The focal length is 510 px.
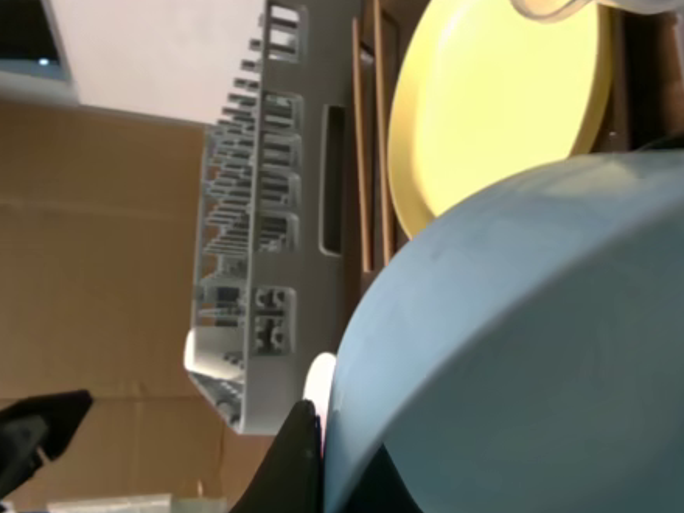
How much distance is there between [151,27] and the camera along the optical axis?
0.75m

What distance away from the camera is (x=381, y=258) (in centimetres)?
41.9

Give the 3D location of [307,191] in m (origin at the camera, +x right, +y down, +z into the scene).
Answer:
(-0.033, -0.061, 0.477)

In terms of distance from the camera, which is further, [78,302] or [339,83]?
[78,302]

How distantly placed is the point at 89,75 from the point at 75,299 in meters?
0.44

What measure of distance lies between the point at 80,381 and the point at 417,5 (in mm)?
942

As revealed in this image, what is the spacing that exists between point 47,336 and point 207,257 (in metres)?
0.38

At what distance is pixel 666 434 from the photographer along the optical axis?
0.379ft

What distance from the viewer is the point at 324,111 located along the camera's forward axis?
19.30 inches

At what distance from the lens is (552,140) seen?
9.42 inches

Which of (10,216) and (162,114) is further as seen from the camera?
(162,114)

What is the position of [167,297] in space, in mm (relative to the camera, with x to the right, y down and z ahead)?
(-370, 87, 1052)

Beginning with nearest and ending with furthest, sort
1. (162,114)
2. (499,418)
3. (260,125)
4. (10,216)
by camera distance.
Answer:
(499,418), (260,125), (10,216), (162,114)

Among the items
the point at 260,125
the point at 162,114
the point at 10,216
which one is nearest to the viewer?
the point at 260,125

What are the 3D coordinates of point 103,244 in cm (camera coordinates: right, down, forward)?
(-49.1, -2.4, 101.7)

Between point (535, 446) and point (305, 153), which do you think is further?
point (305, 153)

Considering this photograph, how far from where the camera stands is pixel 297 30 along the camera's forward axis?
495mm

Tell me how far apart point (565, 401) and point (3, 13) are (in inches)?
41.58

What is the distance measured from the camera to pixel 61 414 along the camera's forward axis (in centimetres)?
44.3

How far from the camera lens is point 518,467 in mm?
115

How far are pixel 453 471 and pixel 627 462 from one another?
0.04 metres

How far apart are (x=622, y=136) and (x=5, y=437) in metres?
0.46

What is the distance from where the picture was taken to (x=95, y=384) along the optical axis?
99.1 cm
